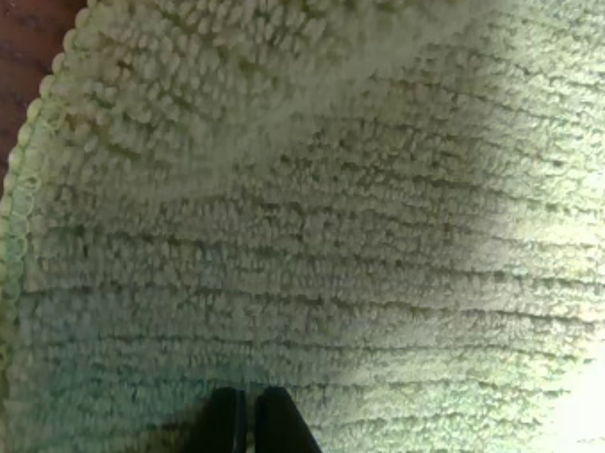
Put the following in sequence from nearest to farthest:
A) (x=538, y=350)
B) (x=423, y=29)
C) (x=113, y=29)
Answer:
(x=113, y=29) → (x=423, y=29) → (x=538, y=350)

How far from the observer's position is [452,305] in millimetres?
110

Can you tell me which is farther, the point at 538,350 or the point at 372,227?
the point at 538,350

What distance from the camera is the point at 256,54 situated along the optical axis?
8.0 cm

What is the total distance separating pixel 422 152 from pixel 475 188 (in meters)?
0.014

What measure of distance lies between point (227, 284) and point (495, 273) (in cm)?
5.4

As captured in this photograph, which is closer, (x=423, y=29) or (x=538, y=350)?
(x=423, y=29)

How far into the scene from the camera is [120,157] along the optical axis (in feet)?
0.247

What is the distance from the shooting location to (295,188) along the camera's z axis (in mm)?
90

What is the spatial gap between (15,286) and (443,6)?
0.077 metres

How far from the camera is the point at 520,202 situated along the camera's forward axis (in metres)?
0.113

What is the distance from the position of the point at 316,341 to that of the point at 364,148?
3.3cm

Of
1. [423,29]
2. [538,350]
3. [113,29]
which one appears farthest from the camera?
[538,350]

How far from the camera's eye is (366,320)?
0.334ft

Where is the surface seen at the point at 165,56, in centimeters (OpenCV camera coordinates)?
(-1.8, -2.2, 7.4)

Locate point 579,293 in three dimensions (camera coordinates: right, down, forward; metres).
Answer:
(0.057, 0.014, 0.127)

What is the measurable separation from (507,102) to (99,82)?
7.1cm

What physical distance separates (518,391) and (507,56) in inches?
2.68

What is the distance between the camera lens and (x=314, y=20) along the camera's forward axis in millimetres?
83

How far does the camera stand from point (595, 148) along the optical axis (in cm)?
11.9

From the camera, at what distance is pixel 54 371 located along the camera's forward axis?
7.8 centimetres

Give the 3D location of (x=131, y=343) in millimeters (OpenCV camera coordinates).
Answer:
(-25, 17, 83)

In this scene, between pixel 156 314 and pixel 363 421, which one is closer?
pixel 156 314
